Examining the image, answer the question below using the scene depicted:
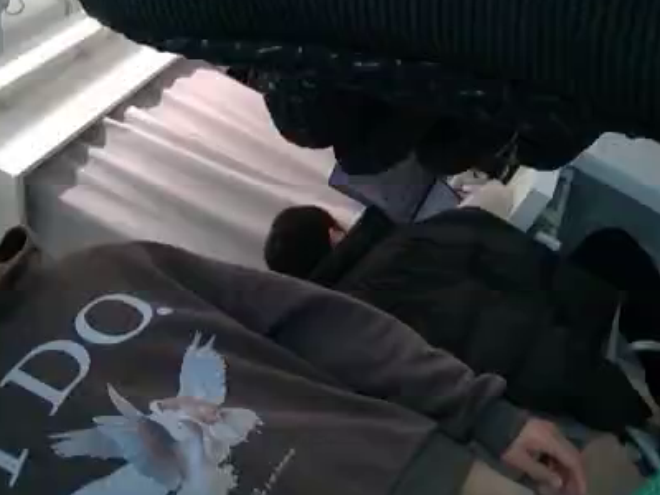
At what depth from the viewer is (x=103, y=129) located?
149.83 inches

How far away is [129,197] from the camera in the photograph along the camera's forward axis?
357.3 centimetres

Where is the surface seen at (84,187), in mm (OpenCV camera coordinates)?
(-1267, -314, 3521)

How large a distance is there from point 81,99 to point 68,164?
0.430 m

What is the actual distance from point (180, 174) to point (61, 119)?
2.206ft

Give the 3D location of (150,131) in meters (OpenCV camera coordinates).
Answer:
(-1.037, -0.678, 3.921)

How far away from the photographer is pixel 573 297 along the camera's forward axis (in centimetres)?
133.9

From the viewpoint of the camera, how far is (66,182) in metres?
3.504

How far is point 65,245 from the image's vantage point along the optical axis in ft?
11.864

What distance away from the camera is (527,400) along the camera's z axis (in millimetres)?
1215

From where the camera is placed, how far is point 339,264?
4.749 feet

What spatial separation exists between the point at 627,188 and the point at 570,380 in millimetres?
712

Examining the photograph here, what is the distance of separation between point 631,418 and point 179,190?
291.4 centimetres

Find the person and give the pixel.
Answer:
(179, 419)

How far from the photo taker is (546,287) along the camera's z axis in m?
1.340
